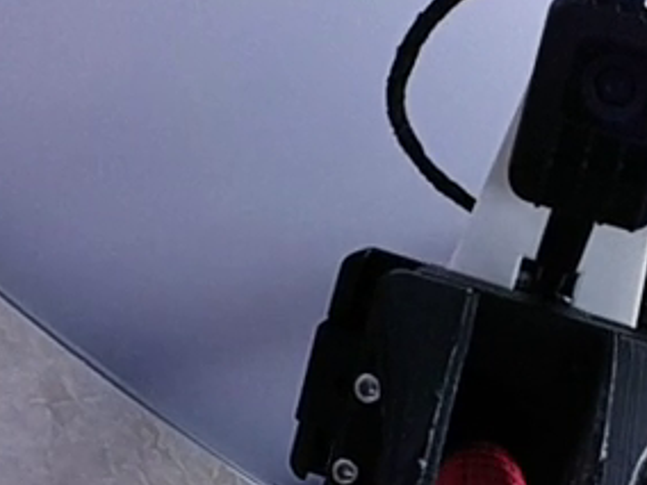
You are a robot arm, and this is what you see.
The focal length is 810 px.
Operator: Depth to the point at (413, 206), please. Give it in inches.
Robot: 27.1 inches
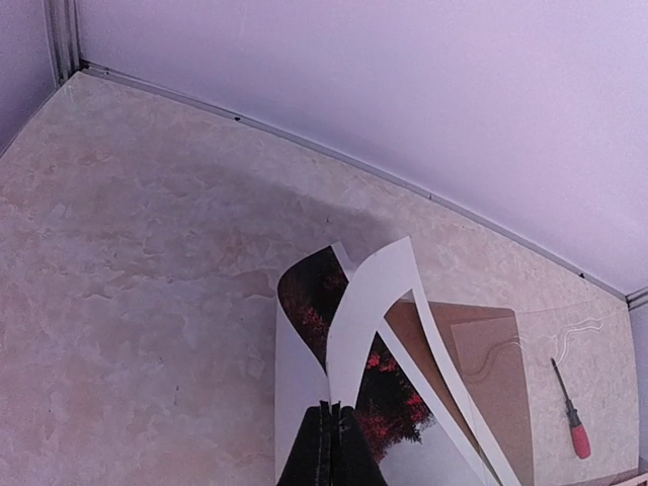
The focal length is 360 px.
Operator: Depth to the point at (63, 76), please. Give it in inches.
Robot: 14.6 inches
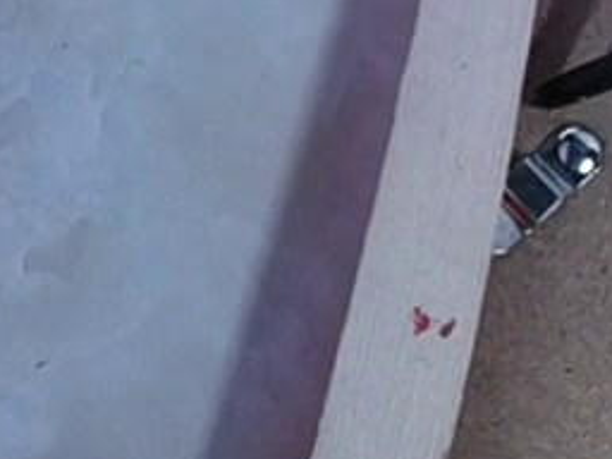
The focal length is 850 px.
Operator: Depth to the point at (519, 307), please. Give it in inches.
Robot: 4.2 inches
